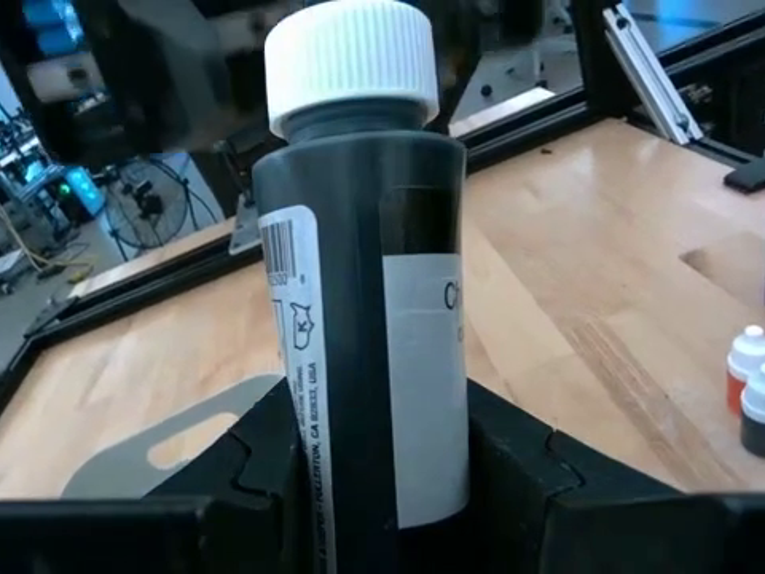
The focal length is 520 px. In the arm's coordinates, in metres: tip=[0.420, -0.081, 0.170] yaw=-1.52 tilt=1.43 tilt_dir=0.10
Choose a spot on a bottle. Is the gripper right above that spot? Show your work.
Bottle: pixel (359, 184)
Where the gripper would land: below the image
Gap right in the image ≈ 0.013 m
Gap up in the image ≈ -0.017 m (measured parallel to the ground, though from here the point appears above the landing spot)
Image right, in the arm's axes = (cos(yaw), sin(yaw)) = (cos(-1.52), sin(-1.52)) = (0.051, -0.999)
Image up, in the arm's axes = (-sin(yaw), cos(yaw)) = (0.999, 0.051)
Move = gap right · image right + gap up · image up = 0.013 · (0.051, -0.999) + (-0.017) · (0.999, 0.051) = (-0.016, -0.014) m
New position = tip + move = (0.420, -0.081) + (-0.016, -0.014) = (0.404, -0.095) m
Length of the move = √((-0.016)² + (-0.014)²) = 0.021 m
Lined up (within 0.02 m)? 0.021 ≥ 0.02, so no
